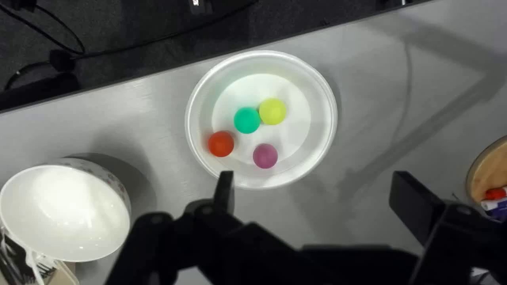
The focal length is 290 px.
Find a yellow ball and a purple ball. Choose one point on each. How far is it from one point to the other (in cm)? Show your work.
Yellow ball: pixel (271, 108), depth: about 41.3 cm
Purple ball: pixel (264, 152), depth: about 44.2 cm
Gap in the image plane: about 6.5 cm
Depth gap = 44.2 - 41.3 = 2.9 cm
Straight-line distance = sqrt(gap in the image plane^2 + depth gap^2) = sqrt(6.5^2 + 2.9^2) = 7.1 cm
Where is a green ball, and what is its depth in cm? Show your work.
Pixel: (247, 119)
Opposite edges: (233, 120), (260, 120)
Apparent span = 260 - 233 = 27 px
Actual span: about 3.9 cm
Depth = focal length * actual span / apparent span = 290 * 3.9 / 27 = 41.9 cm
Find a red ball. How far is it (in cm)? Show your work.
Pixel: (220, 141)
Opposite edges: (208, 144), (233, 144)
Apparent span = 233 - 208 = 25 px
Actual span: about 3.9 cm
Depth = focal length * actual span / apparent span = 290 * 3.9 / 25 = 45.2 cm
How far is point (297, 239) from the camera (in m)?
0.58
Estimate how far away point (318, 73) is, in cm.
39.6
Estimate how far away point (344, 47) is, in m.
0.41
